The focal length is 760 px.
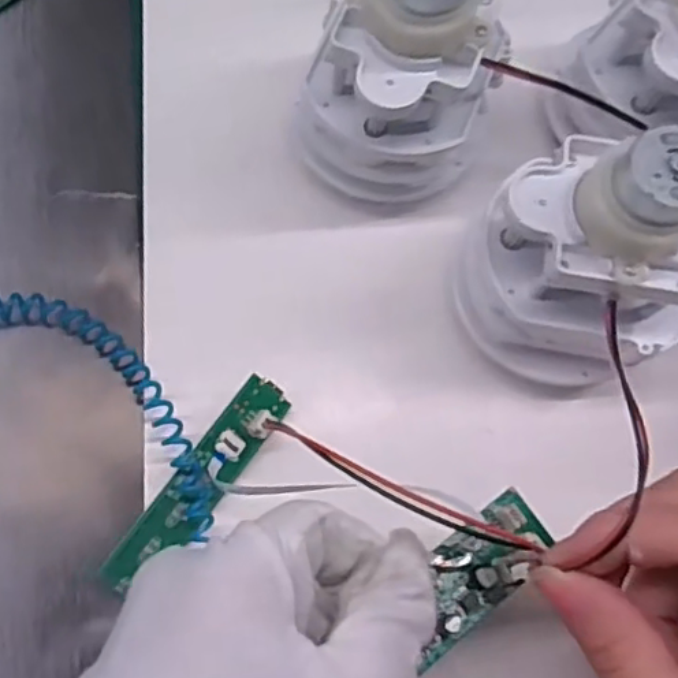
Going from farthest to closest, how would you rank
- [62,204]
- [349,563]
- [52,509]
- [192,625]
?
1. [62,204]
2. [52,509]
3. [349,563]
4. [192,625]

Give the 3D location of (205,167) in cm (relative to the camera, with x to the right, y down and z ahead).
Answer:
(-5.1, -6.4, 28.8)

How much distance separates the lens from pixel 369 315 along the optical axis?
286mm

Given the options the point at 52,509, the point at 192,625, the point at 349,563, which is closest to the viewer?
the point at 192,625

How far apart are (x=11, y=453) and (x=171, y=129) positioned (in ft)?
0.442

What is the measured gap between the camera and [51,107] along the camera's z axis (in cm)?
28.5

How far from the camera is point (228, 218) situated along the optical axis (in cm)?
28.5

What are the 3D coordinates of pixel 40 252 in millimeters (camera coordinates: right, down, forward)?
(-109, -32, 266)

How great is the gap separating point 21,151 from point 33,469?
0.122 m

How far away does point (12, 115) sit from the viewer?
28.1 centimetres

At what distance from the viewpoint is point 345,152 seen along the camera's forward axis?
264 mm

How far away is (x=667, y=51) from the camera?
257mm

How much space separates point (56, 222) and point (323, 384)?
114 mm

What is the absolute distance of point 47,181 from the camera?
275 millimetres

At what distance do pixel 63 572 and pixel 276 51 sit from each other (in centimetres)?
21.3

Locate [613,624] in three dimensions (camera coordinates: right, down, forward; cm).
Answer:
(6.5, 7.0, 19.8)

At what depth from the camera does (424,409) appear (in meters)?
0.278

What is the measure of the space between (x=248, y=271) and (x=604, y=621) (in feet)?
0.522

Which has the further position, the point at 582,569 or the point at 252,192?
the point at 252,192

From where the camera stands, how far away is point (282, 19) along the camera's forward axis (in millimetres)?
313

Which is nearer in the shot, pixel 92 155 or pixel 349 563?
pixel 349 563

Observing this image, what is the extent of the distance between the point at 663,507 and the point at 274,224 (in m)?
0.160
